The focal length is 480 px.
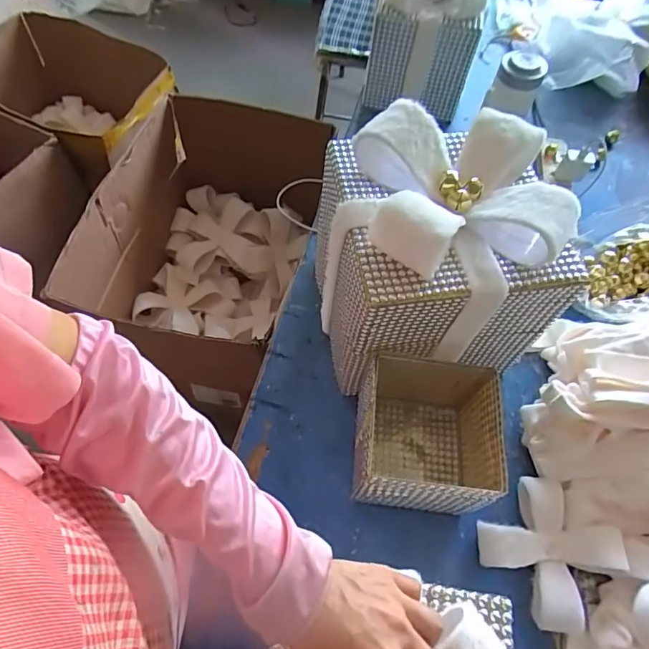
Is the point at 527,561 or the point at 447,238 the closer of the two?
the point at 447,238

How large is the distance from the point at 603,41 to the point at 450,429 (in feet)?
4.128

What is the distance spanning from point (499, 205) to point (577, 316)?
1.234ft

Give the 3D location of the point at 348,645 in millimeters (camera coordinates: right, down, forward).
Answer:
(16, 218, 335)

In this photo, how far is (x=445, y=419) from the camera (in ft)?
2.464

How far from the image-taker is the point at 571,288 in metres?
0.589

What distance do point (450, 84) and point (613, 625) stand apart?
1249mm

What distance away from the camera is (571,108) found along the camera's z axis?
139.0 centimetres

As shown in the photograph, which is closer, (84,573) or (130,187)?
(84,573)

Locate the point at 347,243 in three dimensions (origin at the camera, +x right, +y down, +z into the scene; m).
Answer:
(0.028, -0.099, 0.591)

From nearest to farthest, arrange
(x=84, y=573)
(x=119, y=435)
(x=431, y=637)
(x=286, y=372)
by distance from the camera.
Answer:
1. (x=84, y=573)
2. (x=119, y=435)
3. (x=431, y=637)
4. (x=286, y=372)

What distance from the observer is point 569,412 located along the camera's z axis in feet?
2.231

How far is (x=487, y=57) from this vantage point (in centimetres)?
162.1

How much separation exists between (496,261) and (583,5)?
171.0cm

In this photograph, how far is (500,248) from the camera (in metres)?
0.591

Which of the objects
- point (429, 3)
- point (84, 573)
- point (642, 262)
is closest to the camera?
point (84, 573)

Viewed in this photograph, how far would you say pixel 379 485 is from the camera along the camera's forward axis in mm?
586

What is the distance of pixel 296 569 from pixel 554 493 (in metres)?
0.482

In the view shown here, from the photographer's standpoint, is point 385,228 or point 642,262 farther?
point 642,262

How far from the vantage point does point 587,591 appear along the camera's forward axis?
2.160ft

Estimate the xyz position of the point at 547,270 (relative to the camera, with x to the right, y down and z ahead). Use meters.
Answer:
(0.258, -0.063, 0.567)

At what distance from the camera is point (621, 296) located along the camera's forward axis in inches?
36.57

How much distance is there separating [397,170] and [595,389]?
39.5 cm
